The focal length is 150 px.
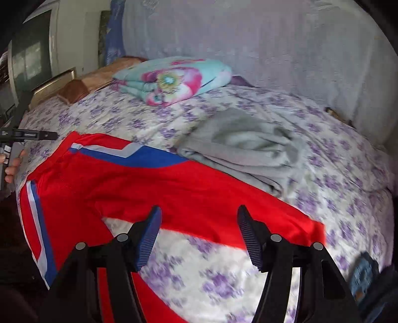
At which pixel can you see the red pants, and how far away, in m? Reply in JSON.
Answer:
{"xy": [149, 188], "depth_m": 0.275}

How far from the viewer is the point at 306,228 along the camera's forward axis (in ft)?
0.747

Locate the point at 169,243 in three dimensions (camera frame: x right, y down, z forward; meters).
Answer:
(-0.046, 0.113, 0.211)

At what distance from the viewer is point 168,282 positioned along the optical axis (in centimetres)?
17.0

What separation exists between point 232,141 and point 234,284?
25.5cm

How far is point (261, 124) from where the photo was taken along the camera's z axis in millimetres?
325

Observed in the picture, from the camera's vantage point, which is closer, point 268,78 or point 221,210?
point 221,210

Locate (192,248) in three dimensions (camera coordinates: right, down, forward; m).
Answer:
(-0.012, 0.120, 0.209)

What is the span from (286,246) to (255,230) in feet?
0.077

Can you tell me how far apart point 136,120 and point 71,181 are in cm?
24.6

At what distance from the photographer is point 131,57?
28.78 inches

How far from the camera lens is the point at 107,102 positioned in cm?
48.4

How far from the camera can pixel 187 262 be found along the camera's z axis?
0.193 m

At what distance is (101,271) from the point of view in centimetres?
15.2

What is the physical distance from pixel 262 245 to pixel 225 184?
0.687 ft

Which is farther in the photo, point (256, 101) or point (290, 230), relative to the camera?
point (256, 101)

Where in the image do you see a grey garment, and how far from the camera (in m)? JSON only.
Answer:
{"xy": [246, 147], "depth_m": 0.279}

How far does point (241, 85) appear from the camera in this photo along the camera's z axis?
0.641m

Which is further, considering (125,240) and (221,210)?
(221,210)
